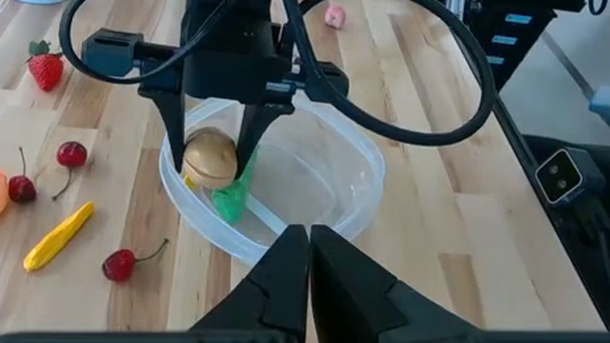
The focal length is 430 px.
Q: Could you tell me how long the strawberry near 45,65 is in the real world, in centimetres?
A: 5.2 cm
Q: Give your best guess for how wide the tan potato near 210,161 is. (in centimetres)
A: 4.0 cm
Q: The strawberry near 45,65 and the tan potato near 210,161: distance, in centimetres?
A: 23.2 cm
